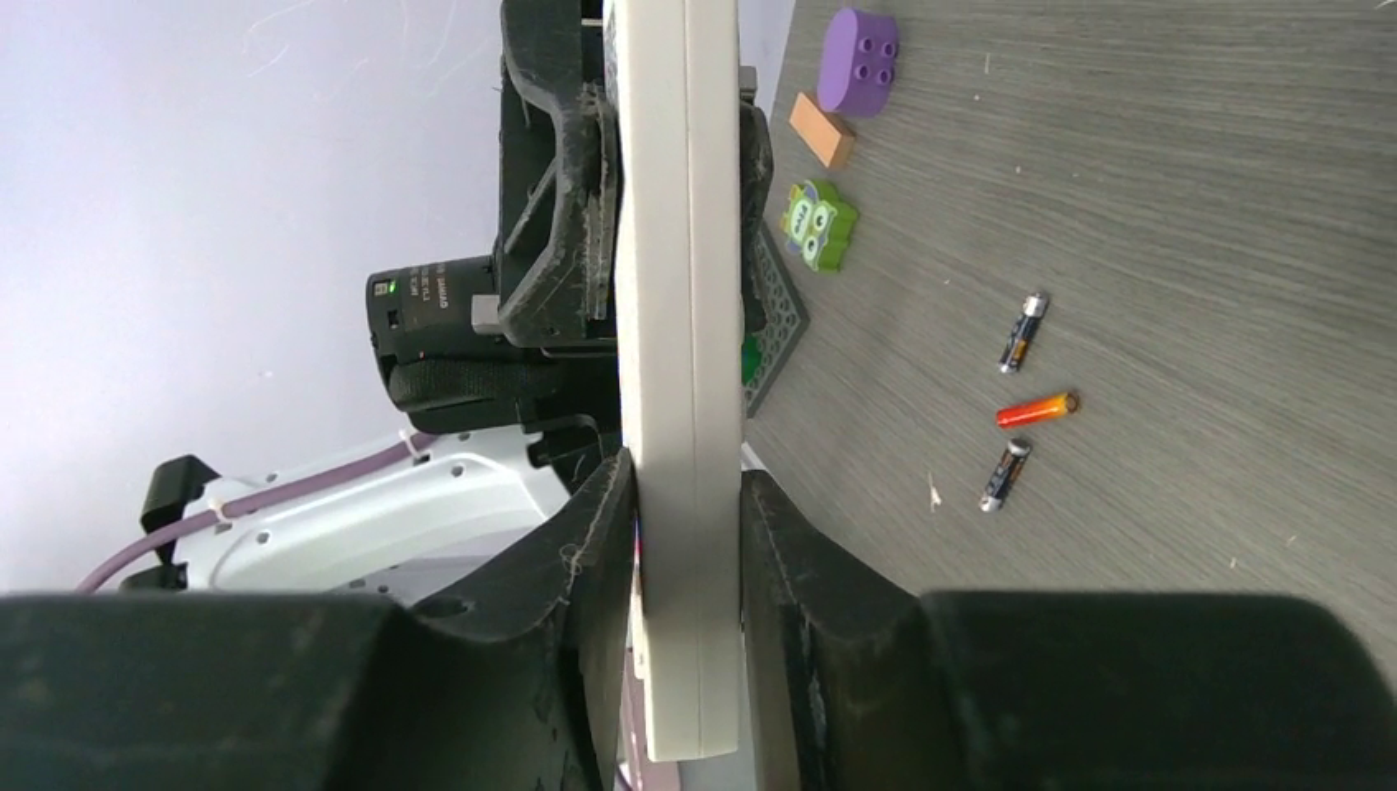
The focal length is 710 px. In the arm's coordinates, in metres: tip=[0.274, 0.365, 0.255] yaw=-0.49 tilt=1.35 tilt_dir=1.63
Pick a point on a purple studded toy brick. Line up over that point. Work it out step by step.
Purple studded toy brick: at (860, 37)
Going straight down, the gripper lands at: (1332, 476)
Offset right in the image ~ -0.206 m
Offset up in the image ~ 0.271 m
Image right, in the arm's axes = (cos(yaw), sin(yaw)) = (cos(-0.49), sin(-0.49)) = (0.882, -0.471)
Image up, in the arm's axes = (-sin(yaw), cos(yaw)) = (0.471, 0.882)
Move = offset right * image right + offset up * image up = -0.206 * (0.882, -0.471) + 0.271 * (0.471, 0.882) = (-0.054, 0.336) m
Goal = tip + move = (0.274, 0.365) + (-0.054, 0.336) = (0.220, 0.701) m
Distance to move = sqrt((-0.054)**2 + 0.336**2) = 0.340 m
Lined up before moving (within 0.02 m)? 0.340 >= 0.02, so no
